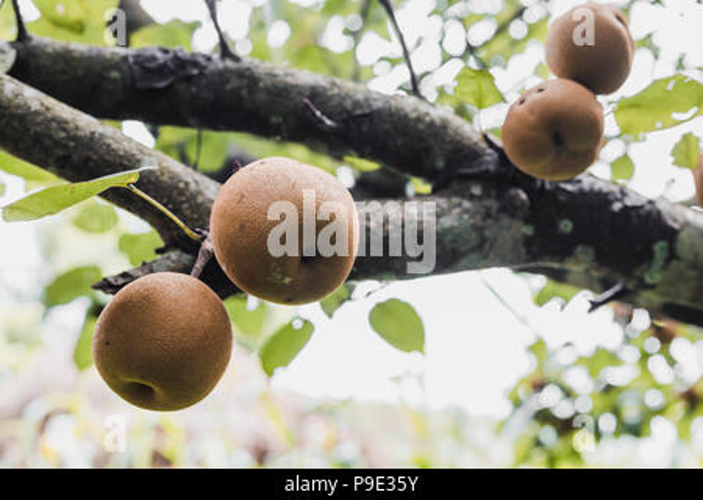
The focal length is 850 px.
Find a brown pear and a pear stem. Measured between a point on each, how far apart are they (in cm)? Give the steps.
Brown pear: at (285, 230), depth ≈ 44.3 cm
Pear stem: at (166, 213), depth ≈ 50.6 cm
Gap across the image ≈ 7.6 cm
Depth gap = 50.6 - 44.3 = 6.3 cm
Total distance = √(gap across the image² + depth gap²) = √(7.6² + 6.3²) = 9.9 cm
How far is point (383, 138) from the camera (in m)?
0.682
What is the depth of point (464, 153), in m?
0.678
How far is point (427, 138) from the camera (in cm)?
68.1
